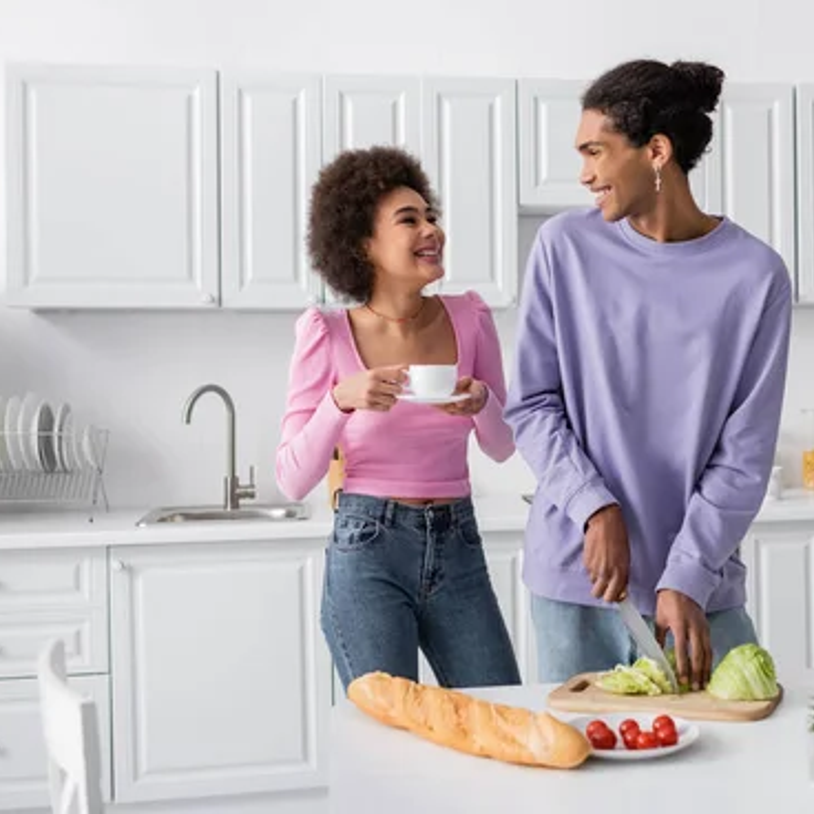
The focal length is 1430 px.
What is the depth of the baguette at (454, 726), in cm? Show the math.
Edges: (347, 693), (590, 753)
Physical size ≈ 27.2 cm
Size in pixels = √((590 - 347)² + (753 - 693)²) = 250 px
Distance from the camera = focal length × physical size / size in pixels = 1430 × 27.2 / 250 = 155.6 cm
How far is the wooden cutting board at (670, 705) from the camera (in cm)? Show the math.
Edges: (551, 691), (779, 705)
Physical size ≈ 27.1 cm
Size in pixels = √((779 - 551)² + (705 - 691)²) = 228 px
Distance from the camera = focal length × physical size / size in pixels = 1430 × 27.1 / 228 = 170.0 cm
